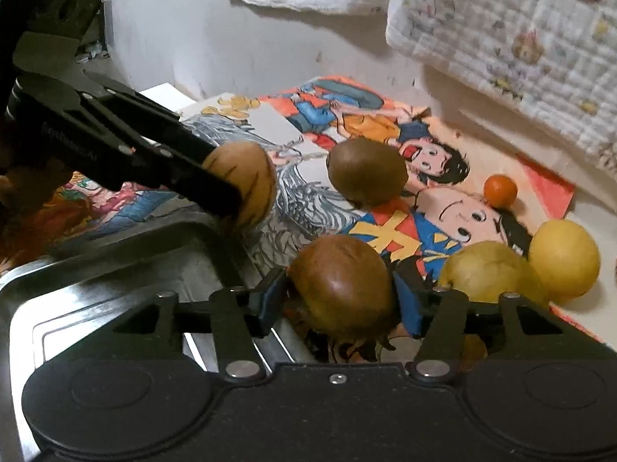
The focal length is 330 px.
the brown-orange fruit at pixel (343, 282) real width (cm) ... 3.8
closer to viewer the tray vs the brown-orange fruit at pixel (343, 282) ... brown-orange fruit
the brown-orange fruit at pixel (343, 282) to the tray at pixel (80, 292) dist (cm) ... 17.8
